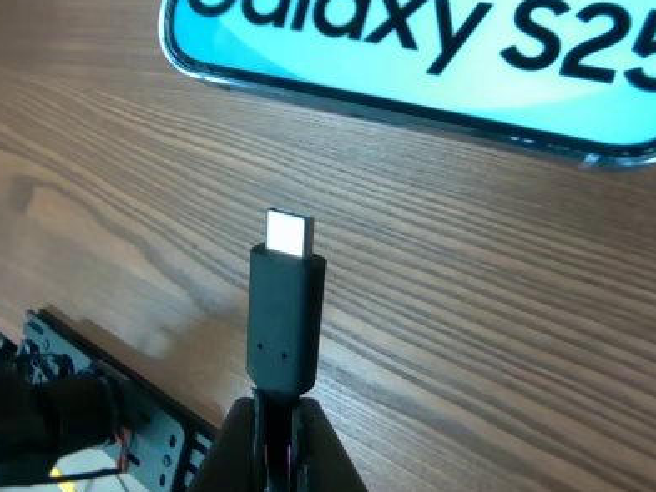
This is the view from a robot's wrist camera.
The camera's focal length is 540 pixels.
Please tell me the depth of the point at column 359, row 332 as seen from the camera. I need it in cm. Roughly 37.2 centimeters.
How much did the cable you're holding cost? I can't tell its price from the photo.
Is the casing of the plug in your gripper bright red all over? No, the casing is black.
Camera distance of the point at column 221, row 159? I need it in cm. Roughly 43.0 centimeters.
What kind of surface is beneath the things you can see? They are above a brown surface with a striped wood grain.
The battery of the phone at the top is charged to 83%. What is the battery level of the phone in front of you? It's at 83%.
